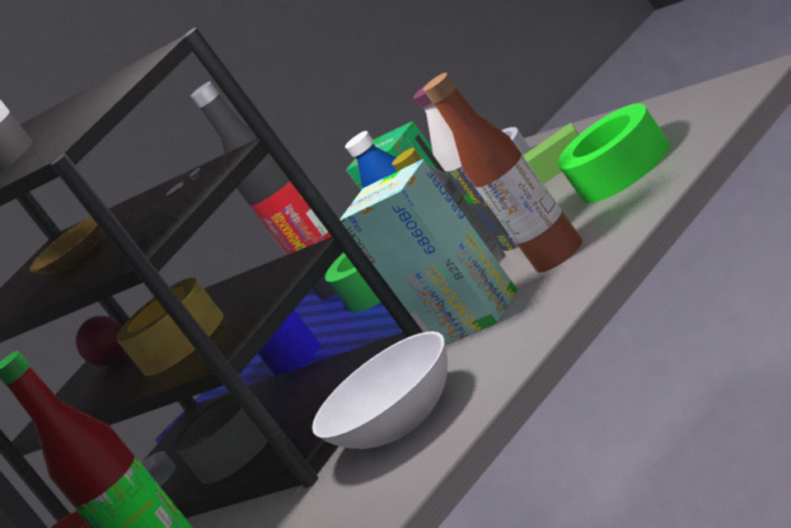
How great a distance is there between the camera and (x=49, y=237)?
256.9cm

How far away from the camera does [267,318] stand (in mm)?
2236

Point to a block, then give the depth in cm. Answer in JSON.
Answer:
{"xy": [550, 153], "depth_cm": 255.8}

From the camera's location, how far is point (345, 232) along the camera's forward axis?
232.9 centimetres

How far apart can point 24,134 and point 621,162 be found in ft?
2.089

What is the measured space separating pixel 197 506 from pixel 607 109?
11.435ft

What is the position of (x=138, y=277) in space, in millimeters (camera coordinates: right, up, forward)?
(-253, -13, 2156)

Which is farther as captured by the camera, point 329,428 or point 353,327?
point 353,327

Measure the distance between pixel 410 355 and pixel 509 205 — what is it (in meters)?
0.190

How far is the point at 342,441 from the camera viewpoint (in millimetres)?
2144

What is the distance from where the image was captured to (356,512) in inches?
81.74

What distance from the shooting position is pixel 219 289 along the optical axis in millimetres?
2454

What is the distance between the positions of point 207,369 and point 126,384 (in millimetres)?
178

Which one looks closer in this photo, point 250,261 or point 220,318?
point 220,318

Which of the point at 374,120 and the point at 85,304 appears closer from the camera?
the point at 85,304

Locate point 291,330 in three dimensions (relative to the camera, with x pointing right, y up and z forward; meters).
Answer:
(-0.121, -0.077, 2.553)

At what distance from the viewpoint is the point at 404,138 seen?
2609 mm

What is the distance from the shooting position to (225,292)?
2.426 meters
